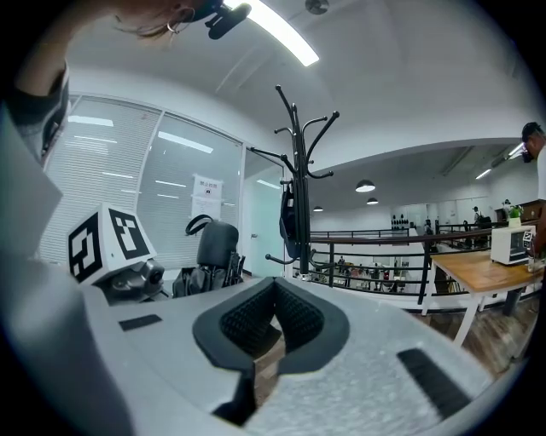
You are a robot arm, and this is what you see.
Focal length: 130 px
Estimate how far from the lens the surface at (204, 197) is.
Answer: From where the picture was taken, the surface at (204, 197) is about 1.28 m away.
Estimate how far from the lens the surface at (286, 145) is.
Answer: From where the picture was taken, the surface at (286, 145) is about 2.43 m away.
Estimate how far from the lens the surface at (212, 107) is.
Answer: From where the picture was taken, the surface at (212, 107) is about 1.35 m away.
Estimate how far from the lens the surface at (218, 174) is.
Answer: From where the picture was taken, the surface at (218, 174) is about 1.42 m away.
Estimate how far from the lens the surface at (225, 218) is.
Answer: From where the picture was taken, the surface at (225, 218) is about 1.46 m away.
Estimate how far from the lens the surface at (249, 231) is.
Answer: From where the picture was taken, the surface at (249, 231) is about 2.73 m away.
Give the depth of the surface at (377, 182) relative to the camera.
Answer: The distance from the camera to the surface at (377, 182) is 3.53 m.
